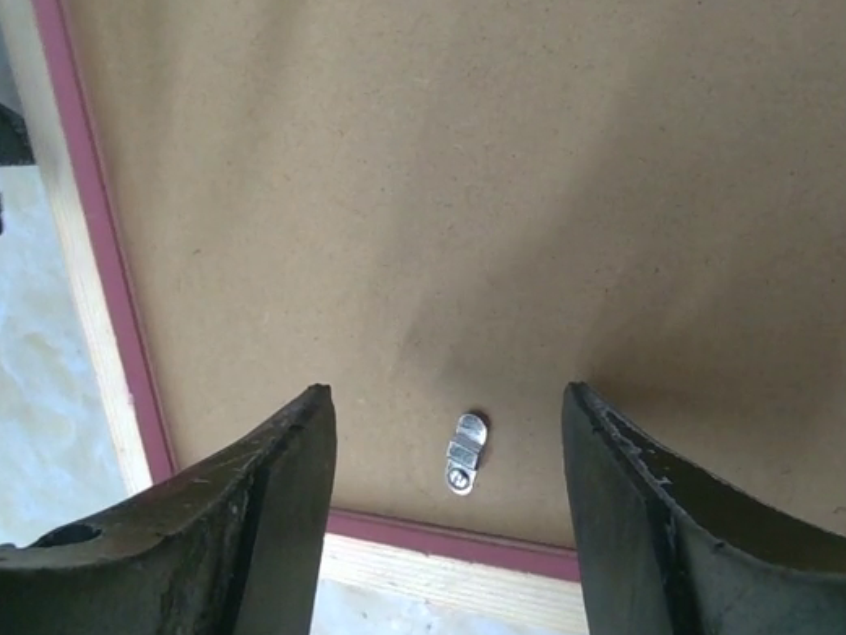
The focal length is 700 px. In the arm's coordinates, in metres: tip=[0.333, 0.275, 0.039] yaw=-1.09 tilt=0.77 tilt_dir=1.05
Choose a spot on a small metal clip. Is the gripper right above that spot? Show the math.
Small metal clip: pixel (470, 437)
Spot straight below the gripper: (482, 377)
Gap right in the picture ~ -0.003 m
Gap up in the picture ~ -0.016 m
Picture right, in the arm's axes = (cos(yaw), sin(yaw)) = (cos(-1.09), sin(-1.09)) = (0.462, -0.887)
Picture up, in the arm's axes = (-sin(yaw), cos(yaw)) = (0.887, 0.462)
Move = gap right * picture right + gap up * picture up = -0.003 * (0.462, -0.887) + (-0.016) * (0.887, 0.462) = (-0.016, -0.005) m
New position = tip + move = (0.333, 0.275) + (-0.016, -0.005) = (0.317, 0.270) m
Distance to move = sqrt((-0.016)**2 + (-0.005)**2) = 0.017 m
Lined up (within 0.02 m)? 0.017 < 0.02, so yes
